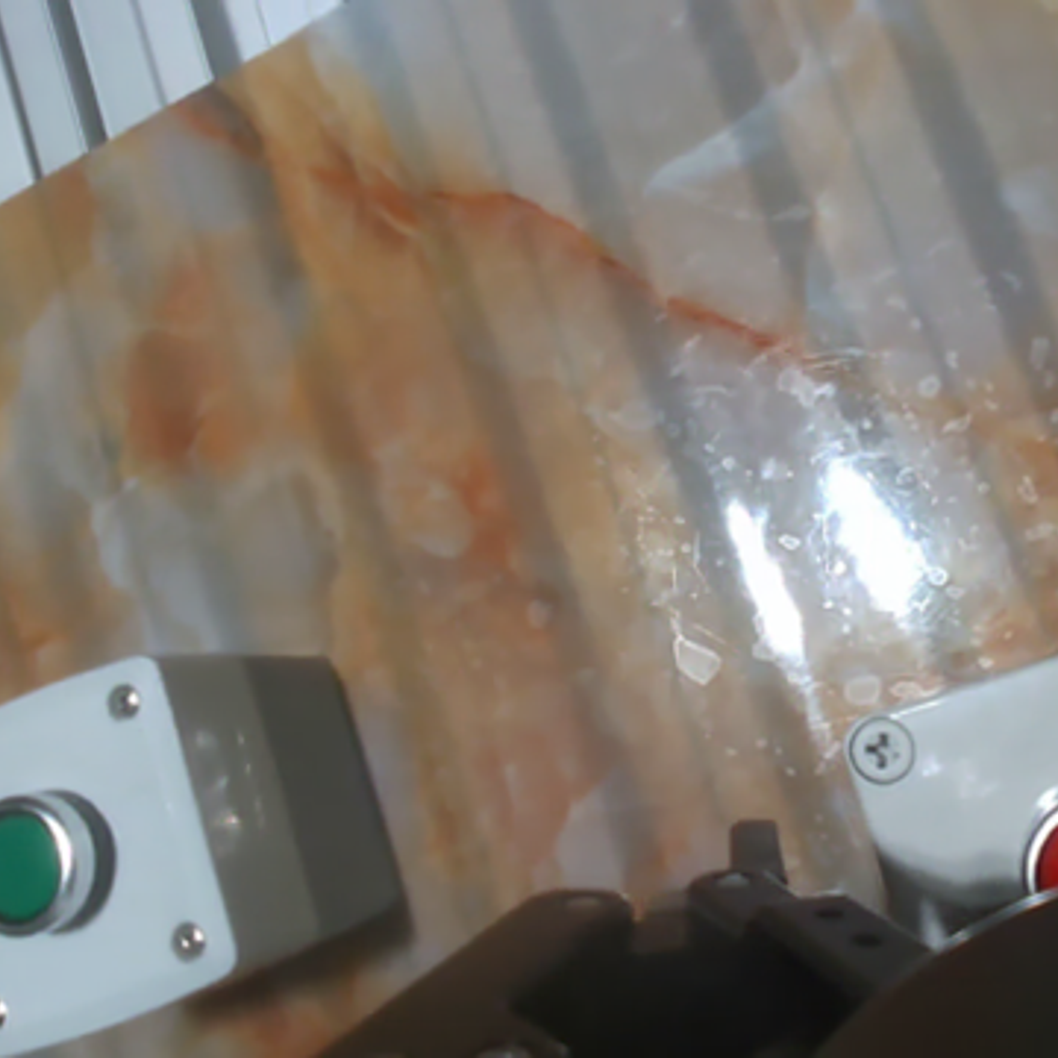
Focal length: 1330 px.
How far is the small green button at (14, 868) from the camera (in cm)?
27.1
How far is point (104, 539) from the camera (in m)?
0.380
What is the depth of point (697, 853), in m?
0.331
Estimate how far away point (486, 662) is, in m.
0.349
